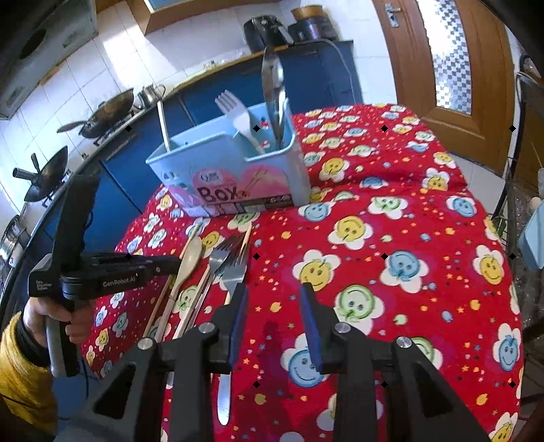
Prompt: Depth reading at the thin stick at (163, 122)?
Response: It's roughly 24.7 cm from the lens.

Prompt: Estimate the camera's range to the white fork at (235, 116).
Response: About 21.0 cm.

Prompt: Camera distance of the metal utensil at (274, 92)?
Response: 17.9 cm or so.

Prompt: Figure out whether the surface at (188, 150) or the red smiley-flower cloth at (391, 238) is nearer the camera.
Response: Closer: the red smiley-flower cloth at (391, 238)

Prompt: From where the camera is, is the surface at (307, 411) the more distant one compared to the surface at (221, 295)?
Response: No

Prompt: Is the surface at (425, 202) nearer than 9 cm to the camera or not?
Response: No

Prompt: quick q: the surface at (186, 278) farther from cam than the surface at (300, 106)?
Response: No

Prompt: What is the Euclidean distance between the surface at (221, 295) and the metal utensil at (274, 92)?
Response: Roughly 21.1 cm.

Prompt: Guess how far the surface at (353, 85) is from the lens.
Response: About 110.5 cm from the camera.

